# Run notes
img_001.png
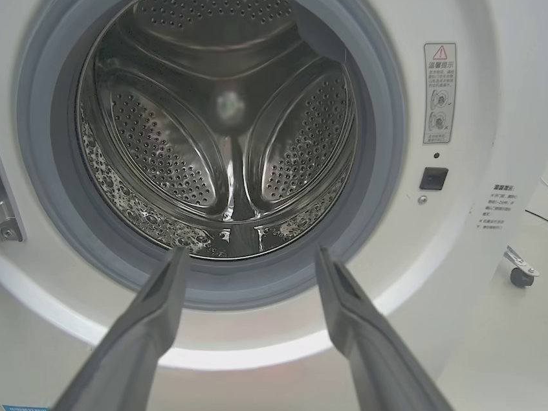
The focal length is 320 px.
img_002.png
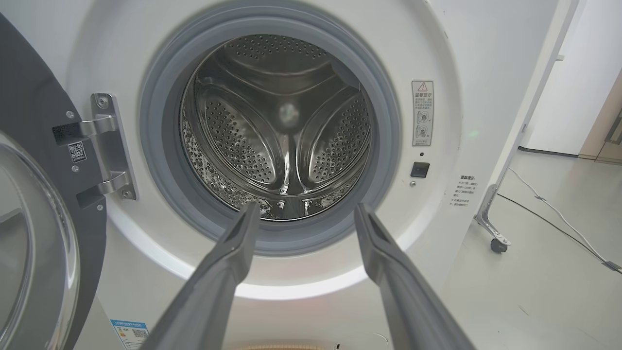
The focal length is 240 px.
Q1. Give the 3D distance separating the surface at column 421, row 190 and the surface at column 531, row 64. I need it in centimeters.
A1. 17.5 centimeters

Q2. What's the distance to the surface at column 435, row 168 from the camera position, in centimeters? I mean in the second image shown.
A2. 30.3 centimeters

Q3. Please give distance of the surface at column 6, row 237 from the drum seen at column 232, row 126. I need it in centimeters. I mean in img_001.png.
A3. 39.4 centimeters

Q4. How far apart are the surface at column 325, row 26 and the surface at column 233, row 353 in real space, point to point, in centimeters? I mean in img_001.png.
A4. 34.1 centimeters

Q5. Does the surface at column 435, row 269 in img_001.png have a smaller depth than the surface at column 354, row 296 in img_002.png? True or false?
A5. true

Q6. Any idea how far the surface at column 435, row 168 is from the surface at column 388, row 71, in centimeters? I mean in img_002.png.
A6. 13.5 centimeters

